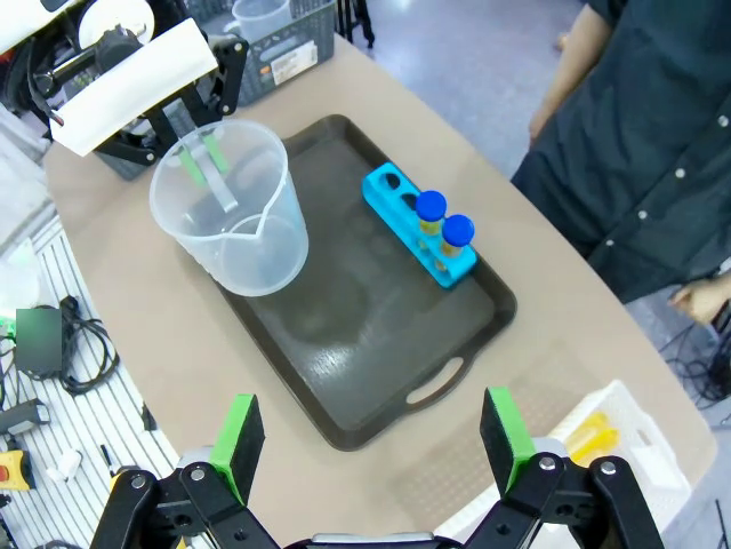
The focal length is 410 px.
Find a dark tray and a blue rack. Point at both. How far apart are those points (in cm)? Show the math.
Dark tray: pixel (363, 326), depth ≈ 51.3 cm
Blue rack: pixel (390, 193), depth ≈ 50.4 cm
Difference across the image ≈ 16.7 cm
Depth difference = 51.3 - 50.4 = 0.9 cm
Straight-line distance = √(difference across the image² + depth difference²) = √(16.7² + 0.9²) = 16.7 cm
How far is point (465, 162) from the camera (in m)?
0.58
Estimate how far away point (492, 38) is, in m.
1.91
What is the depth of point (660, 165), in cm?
43.0
